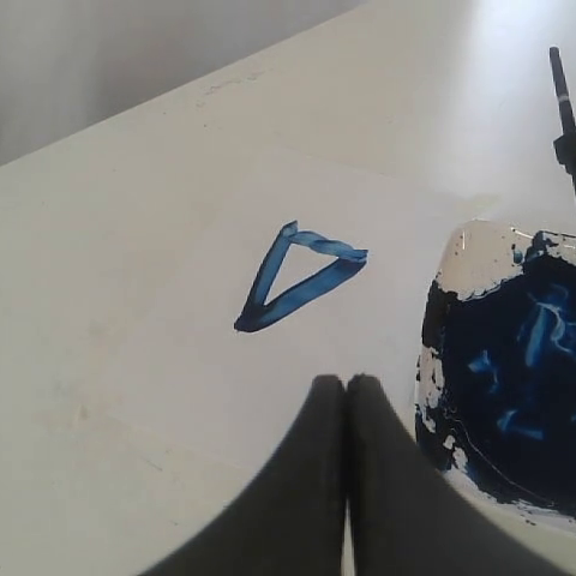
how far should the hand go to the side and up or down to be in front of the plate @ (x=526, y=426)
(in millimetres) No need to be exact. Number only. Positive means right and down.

+125, +170

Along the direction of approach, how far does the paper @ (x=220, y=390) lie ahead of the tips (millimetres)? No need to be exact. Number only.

260

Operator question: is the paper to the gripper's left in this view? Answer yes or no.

Yes

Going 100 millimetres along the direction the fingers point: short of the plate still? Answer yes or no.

Yes

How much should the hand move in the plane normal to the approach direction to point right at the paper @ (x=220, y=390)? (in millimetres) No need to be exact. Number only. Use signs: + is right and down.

-84, +161

